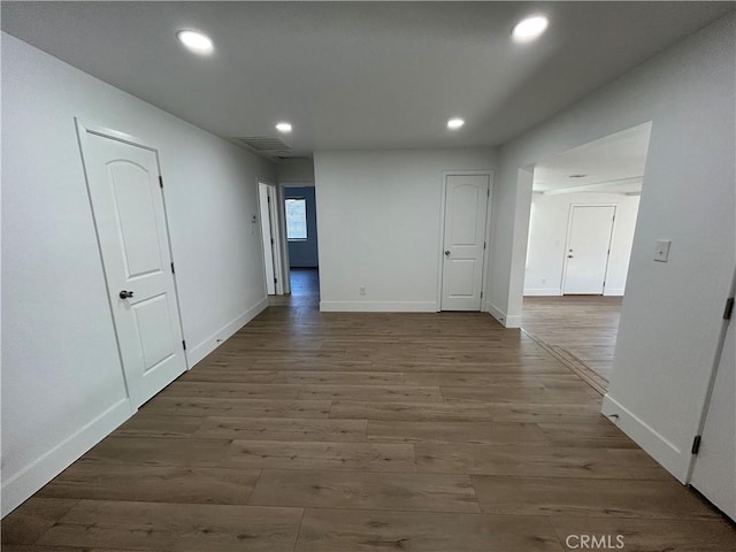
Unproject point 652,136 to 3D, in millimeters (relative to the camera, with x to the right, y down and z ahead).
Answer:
(1748, -858, 1808)

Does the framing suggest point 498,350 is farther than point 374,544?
Yes

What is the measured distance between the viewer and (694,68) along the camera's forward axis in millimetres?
1558

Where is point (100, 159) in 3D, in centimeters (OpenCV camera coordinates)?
(-183, -80, 202)

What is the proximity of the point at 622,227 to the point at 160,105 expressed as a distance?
313 inches

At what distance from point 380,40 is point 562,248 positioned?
619 cm

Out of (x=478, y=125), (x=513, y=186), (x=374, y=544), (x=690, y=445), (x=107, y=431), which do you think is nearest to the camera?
(x=374, y=544)

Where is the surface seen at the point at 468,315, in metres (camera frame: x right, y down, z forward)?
(1.55, 0.61, 4.54)

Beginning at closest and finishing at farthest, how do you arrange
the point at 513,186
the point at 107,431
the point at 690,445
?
the point at 690,445, the point at 107,431, the point at 513,186

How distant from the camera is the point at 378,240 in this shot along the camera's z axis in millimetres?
4578

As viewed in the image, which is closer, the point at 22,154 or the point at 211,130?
the point at 22,154

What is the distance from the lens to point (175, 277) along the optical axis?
109 inches

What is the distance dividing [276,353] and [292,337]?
0.47 meters

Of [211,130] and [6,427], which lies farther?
[211,130]

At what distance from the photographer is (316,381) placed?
2725mm

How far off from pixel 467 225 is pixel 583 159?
64.3 inches

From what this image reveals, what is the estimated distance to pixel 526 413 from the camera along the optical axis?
225 centimetres

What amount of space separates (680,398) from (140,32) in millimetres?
3503

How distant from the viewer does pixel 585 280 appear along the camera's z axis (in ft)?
20.7

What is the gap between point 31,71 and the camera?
160 cm

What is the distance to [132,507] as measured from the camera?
1.53 m

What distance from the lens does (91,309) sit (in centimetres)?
194

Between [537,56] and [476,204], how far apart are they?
9.05 ft
